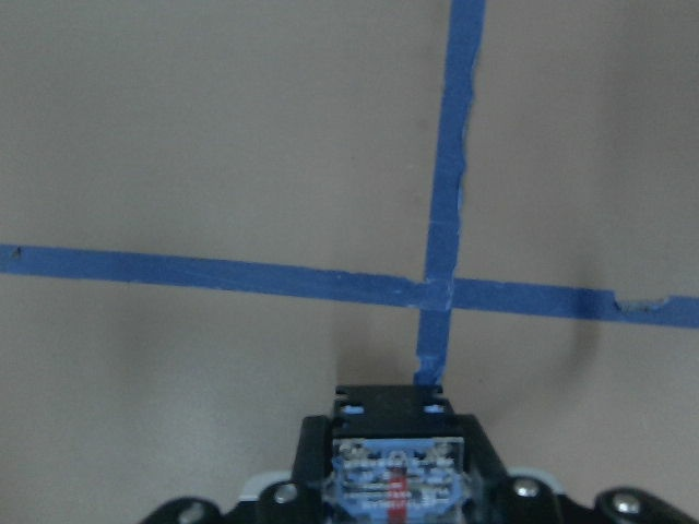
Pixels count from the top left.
<question>How far off is the spot at [585, 90] from whoever took this picture (cm)?</question>
<answer>15.0 cm</answer>
<question>How far off is the spot at [56, 296] from whoever took this picture (cm)?</question>
<answer>17.2 cm</answer>
<question>How far off is the spot at [125, 187] from whoever took this picture (cm)?</question>
<answer>16.4 cm</answer>
<question>How far off is the spot at [627, 356] from whoever took this picture (cm)?</question>
<answer>16.1 cm</answer>
<question>How far off is the spot at [637, 221] from whoever took this picture (cm)?</question>
<answer>15.5 cm</answer>
<question>How far off is the spot at [561, 205] from whoever took this picture (cm)?</question>
<answer>15.5 cm</answer>
<question>Compute the depth of the spot at [523, 331] in camera coordinates. Measure in cm.</question>
<answer>16.2 cm</answer>
